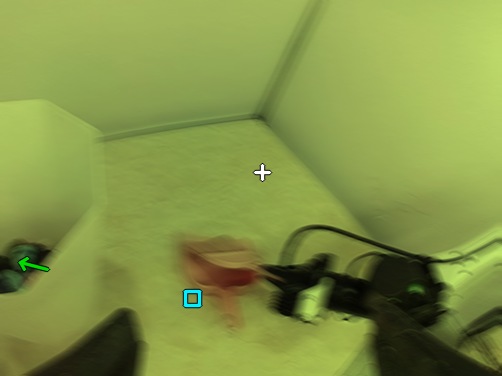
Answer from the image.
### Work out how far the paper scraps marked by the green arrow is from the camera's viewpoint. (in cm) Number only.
28.2

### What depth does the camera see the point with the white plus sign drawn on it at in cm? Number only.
74.7

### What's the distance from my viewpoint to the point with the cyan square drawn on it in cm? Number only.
44.4

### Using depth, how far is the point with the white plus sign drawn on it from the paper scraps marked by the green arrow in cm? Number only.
60.1

